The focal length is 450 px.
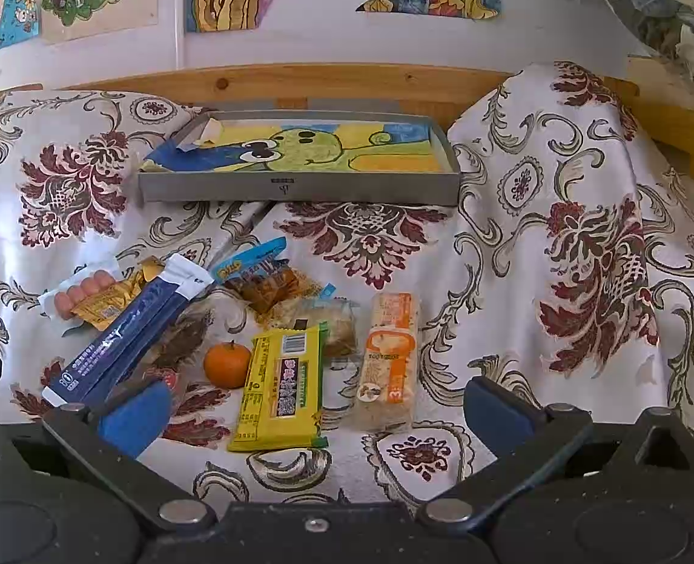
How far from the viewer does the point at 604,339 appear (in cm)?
25.5

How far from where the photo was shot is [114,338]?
306 mm

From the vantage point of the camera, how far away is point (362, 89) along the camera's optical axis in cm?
63.6

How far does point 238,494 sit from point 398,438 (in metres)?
0.103

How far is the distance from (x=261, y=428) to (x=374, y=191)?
0.912 ft

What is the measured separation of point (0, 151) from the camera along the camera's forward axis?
1.354 ft

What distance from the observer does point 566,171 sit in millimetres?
385

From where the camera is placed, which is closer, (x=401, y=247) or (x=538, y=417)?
(x=538, y=417)

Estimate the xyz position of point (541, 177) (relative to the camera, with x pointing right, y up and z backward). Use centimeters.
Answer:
(18.8, 9.9, -39.8)

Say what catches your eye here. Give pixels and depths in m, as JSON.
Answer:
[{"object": "yellow bar", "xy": [283, 381], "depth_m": 0.284}, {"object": "small orange fruit", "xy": [228, 363], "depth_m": 0.308}, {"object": "grey tray", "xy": [300, 188], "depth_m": 0.453}, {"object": "orange wafer pack", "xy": [389, 357], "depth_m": 0.287}]

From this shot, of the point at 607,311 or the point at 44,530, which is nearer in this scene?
the point at 44,530

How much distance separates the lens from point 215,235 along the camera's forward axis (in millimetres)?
430

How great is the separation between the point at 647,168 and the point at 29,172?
692mm

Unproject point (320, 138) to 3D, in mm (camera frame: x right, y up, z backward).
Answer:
(-37, 207, -630)

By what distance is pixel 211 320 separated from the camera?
1.124 feet

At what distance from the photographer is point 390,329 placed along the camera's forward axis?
0.314 meters

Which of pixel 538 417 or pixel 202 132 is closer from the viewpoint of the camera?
pixel 538 417

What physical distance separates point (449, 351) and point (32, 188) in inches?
18.51
